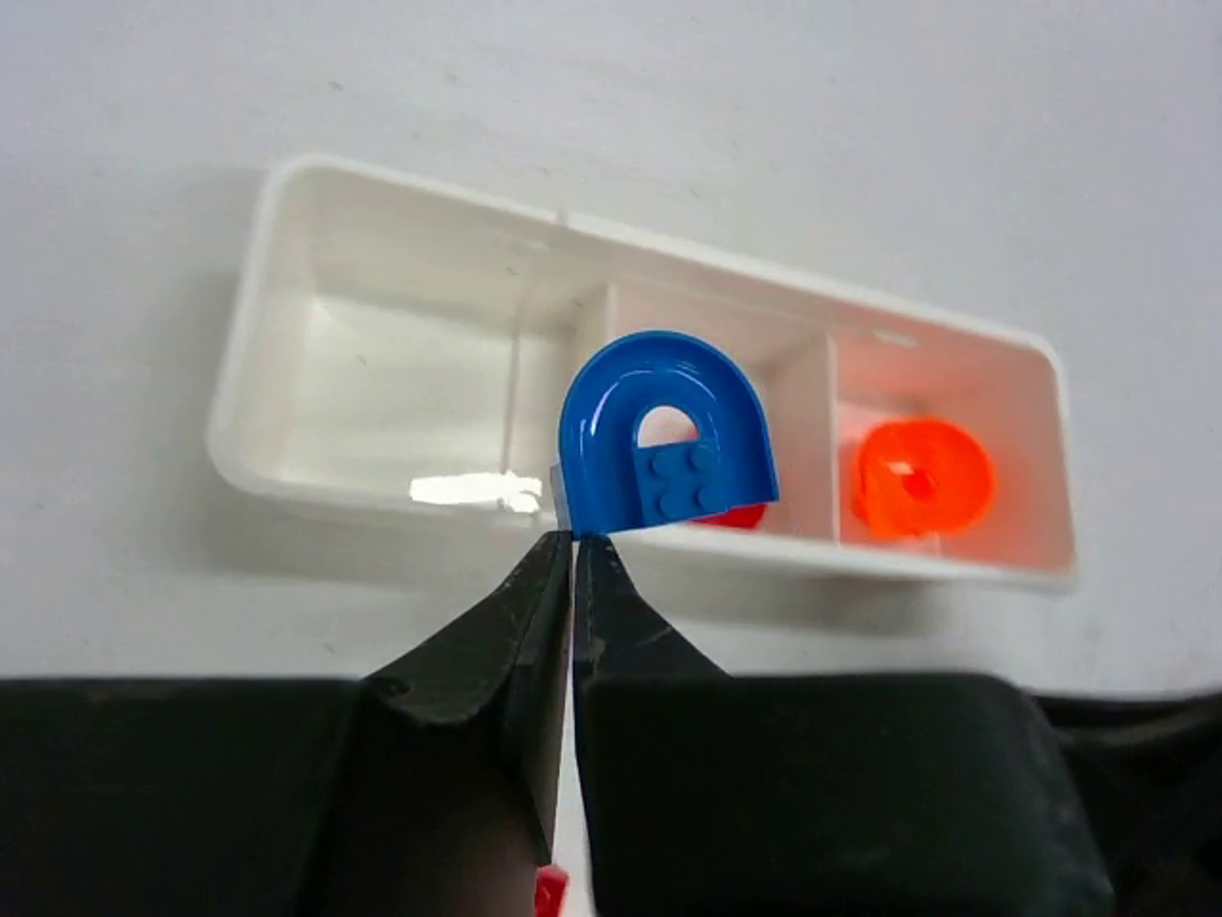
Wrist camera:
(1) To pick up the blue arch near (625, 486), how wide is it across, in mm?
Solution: 43 millimeters
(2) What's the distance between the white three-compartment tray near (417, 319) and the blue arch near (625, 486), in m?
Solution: 0.147 meters
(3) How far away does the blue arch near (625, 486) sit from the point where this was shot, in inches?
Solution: 5.9 inches
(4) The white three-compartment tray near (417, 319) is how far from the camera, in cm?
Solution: 26.5 centimeters
